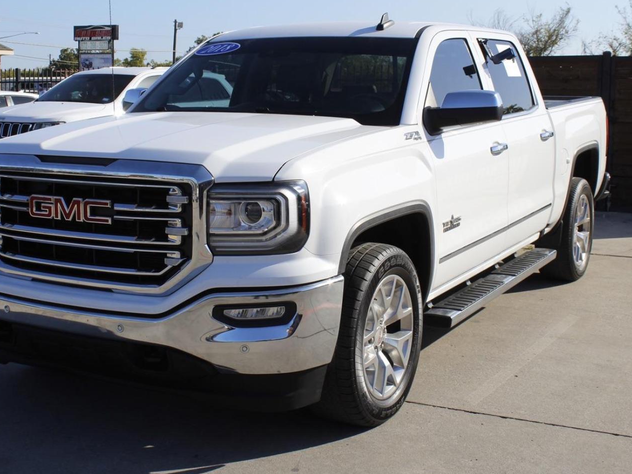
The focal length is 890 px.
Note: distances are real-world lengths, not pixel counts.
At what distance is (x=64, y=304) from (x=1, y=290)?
393mm

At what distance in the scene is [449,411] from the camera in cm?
452

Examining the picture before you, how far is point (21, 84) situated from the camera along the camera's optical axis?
26.1 meters

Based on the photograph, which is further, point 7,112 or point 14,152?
point 7,112

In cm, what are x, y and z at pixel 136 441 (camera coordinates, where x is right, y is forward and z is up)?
(-83, 411, -95)

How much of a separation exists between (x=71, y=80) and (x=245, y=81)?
9.22m

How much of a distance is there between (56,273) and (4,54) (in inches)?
1729

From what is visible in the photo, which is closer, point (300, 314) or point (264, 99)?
point (300, 314)

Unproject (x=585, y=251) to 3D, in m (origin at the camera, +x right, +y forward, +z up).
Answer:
(2.30, 7.68, -0.12)

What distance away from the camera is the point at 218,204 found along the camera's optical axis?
3.59m

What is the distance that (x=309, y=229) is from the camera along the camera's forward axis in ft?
11.9

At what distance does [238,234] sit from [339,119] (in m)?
1.28

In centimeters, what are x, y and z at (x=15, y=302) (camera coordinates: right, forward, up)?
(-132, 390, -29)

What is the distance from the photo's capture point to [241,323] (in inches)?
140

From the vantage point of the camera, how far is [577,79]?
11997 millimetres

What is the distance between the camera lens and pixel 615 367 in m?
5.25

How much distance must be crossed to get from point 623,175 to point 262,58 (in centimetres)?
789

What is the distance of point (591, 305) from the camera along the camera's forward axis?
265 inches

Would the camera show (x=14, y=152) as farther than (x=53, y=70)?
No

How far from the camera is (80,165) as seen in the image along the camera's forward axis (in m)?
3.78

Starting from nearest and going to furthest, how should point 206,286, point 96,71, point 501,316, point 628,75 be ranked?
point 206,286
point 501,316
point 628,75
point 96,71

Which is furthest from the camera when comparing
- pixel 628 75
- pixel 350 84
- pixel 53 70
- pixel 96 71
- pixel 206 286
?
pixel 53 70

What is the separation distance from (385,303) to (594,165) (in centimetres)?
437
